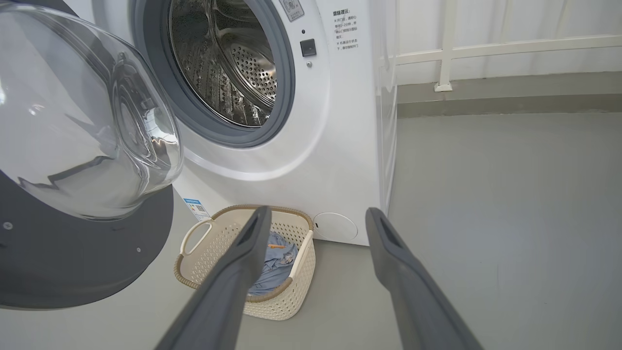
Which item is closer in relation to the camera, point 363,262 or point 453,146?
point 363,262

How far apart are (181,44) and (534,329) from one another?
0.83 m

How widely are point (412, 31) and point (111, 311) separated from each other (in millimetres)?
1349

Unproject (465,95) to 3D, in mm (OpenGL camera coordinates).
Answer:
(625, 321, -961)

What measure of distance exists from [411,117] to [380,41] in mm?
785

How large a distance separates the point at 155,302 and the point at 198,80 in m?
0.54

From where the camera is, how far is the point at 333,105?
0.36 metres

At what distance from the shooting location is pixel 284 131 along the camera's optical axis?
0.45m

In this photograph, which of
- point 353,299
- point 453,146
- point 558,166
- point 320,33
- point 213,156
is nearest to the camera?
point 320,33

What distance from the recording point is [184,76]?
20.08 inches

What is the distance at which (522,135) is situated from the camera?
785 mm

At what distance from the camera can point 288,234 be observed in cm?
57.7

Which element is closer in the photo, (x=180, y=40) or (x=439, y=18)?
(x=180, y=40)

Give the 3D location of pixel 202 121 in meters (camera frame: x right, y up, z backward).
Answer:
(-0.229, 0.112, -0.513)

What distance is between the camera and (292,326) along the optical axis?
0.46m

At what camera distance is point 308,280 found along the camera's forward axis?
0.49 meters

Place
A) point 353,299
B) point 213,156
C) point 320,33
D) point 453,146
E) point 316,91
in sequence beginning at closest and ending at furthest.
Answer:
1. point 320,33
2. point 316,91
3. point 353,299
4. point 213,156
5. point 453,146

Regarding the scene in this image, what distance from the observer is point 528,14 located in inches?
32.06

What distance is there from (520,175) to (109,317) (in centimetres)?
112.3

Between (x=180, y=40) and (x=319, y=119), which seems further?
(x=180, y=40)

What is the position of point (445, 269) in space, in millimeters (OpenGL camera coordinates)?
(275, -193, -487)

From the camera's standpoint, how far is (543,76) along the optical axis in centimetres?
96.9

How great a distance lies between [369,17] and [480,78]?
106.0 centimetres
